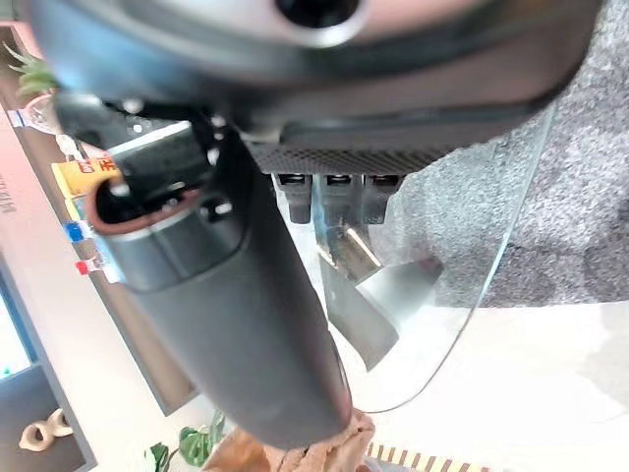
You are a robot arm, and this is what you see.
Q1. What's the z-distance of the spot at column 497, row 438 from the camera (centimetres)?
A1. approximately 78.2 cm

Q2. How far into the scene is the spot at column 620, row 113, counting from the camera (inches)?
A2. approximately 16.4 in

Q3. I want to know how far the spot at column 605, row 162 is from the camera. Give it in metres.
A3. approximately 0.448 m

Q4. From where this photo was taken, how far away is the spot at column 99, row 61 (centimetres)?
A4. approximately 4.5 cm

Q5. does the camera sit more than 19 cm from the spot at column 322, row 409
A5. no

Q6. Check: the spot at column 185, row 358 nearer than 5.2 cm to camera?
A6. no

